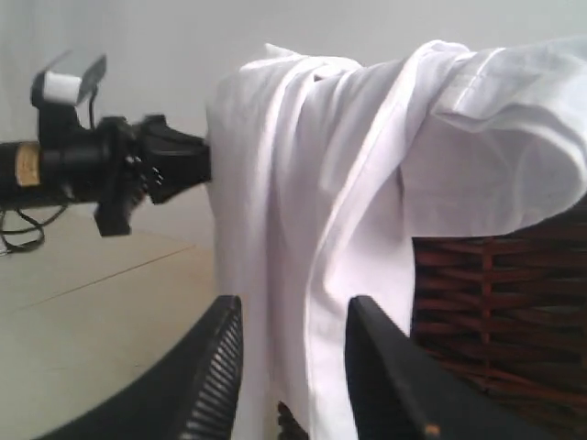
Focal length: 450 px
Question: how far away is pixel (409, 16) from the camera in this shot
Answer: That's 61.1 cm.

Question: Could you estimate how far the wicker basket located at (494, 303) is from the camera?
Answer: I'd estimate 23.1 cm.

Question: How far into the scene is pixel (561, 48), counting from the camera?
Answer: Approximately 17.7 cm.

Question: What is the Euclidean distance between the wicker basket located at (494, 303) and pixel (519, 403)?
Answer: 5.5 cm

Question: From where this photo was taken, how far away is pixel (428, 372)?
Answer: Pixel (428, 372) sits about 8.0 cm away.

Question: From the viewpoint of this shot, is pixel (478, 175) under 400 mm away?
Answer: Yes.

